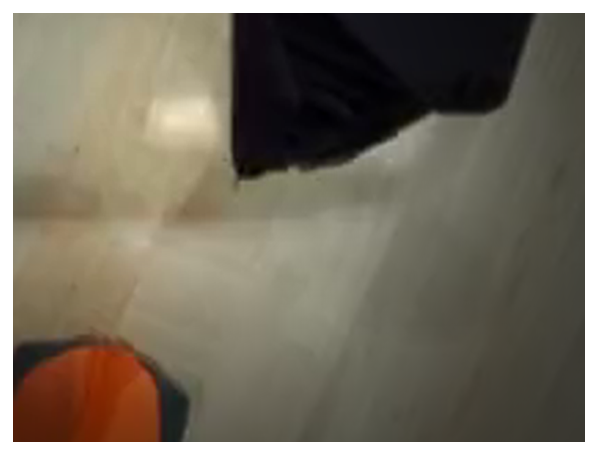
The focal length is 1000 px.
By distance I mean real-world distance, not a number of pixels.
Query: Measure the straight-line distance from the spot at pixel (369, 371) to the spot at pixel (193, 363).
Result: about 3.0 in
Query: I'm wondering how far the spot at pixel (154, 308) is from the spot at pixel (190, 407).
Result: about 1.8 in
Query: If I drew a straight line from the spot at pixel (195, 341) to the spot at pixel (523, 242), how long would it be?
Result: about 5.7 in
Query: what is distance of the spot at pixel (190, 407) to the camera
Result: about 16.6 in
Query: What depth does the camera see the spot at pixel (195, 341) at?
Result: about 16.5 in
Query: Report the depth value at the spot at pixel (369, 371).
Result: about 16.9 in
